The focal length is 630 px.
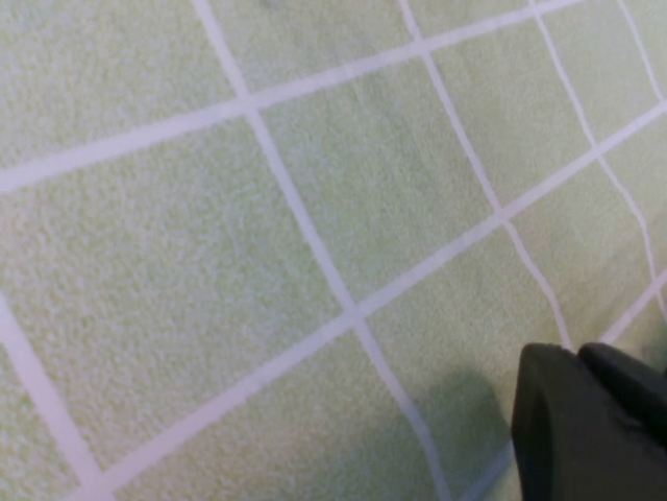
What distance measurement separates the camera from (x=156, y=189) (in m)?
0.092

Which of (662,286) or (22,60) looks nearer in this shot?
(22,60)

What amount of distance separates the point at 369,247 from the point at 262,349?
2.9 cm

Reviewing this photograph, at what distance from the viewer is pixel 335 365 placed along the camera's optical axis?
103 millimetres

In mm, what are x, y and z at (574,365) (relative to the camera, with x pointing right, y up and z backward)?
(39, -17, -101)

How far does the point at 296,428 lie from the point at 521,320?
5.8 centimetres

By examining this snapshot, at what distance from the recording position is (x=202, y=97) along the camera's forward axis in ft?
0.327

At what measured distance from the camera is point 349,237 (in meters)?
0.111

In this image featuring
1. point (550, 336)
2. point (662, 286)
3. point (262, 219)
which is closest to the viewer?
point (262, 219)

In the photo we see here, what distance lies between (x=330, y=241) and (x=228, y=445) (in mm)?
38

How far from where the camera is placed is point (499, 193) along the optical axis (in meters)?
0.137

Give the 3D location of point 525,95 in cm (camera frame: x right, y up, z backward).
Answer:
(4.7, 3.9, -15.1)

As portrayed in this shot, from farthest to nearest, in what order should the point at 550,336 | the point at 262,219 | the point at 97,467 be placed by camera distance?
the point at 550,336 > the point at 262,219 > the point at 97,467

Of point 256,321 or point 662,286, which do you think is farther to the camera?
point 662,286

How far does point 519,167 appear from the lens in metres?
0.143

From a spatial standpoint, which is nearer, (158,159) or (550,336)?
(158,159)

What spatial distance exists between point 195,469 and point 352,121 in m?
0.066

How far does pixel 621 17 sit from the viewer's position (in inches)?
7.42

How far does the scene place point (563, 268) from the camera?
14.4 centimetres

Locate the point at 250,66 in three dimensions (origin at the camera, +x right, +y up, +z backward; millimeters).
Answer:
(-13, 32, -106)

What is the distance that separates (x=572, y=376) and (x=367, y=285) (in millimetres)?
36

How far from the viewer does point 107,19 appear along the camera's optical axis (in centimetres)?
9.3
